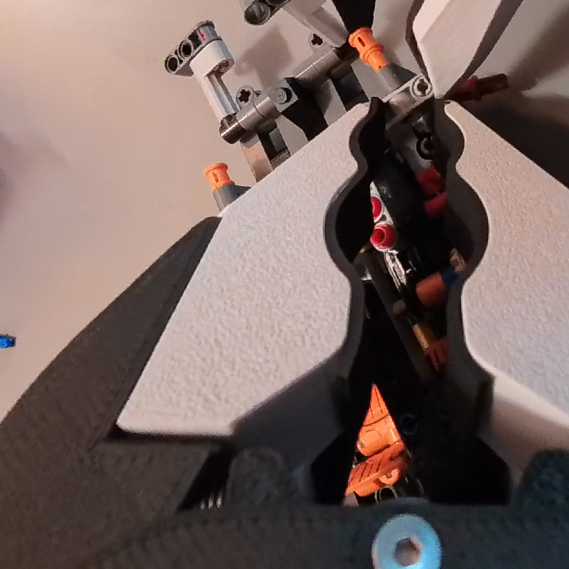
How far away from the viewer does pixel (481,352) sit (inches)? Approx. 2.8 in.
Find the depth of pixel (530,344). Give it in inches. Approx. 2.8 in.
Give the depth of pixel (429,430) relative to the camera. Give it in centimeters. Approx. 13.6 cm.
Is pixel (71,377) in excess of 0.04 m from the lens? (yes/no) Yes.
